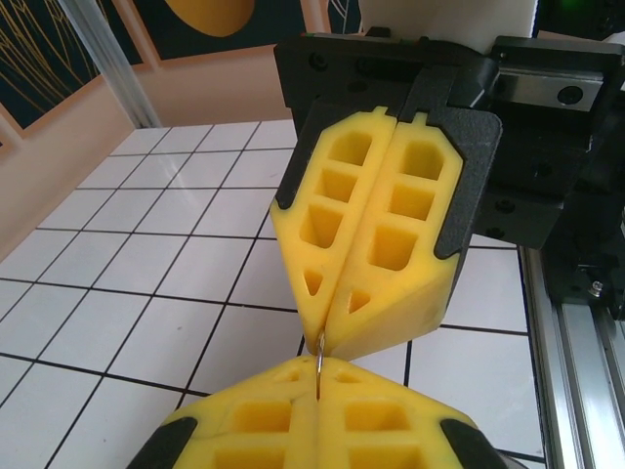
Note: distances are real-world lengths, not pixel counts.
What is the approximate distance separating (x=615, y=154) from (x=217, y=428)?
1.129ft

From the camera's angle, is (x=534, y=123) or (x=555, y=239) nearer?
(x=534, y=123)

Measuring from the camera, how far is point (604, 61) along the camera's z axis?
10.3cm

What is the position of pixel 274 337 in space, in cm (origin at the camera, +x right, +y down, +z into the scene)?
(-3.5, 10.0, 38.3)

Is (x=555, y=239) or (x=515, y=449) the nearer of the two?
(x=515, y=449)

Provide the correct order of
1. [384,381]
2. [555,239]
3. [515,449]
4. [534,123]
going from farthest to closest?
[555,239] → [515,449] → [534,123] → [384,381]

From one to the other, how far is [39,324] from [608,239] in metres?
0.629

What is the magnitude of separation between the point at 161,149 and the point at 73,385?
45.3 centimetres

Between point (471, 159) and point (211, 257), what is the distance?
0.424 m

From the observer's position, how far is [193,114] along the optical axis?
0.822m

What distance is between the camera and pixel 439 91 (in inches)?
4.13

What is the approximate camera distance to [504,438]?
0.925ft

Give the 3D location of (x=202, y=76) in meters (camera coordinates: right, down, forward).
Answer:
(-0.212, -0.314, 0.755)

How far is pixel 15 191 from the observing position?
61.9 centimetres

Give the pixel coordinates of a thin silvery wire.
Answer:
(319, 362)

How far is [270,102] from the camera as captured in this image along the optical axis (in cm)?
75.0

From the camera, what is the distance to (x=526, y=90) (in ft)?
0.369

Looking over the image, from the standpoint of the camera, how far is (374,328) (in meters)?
0.094
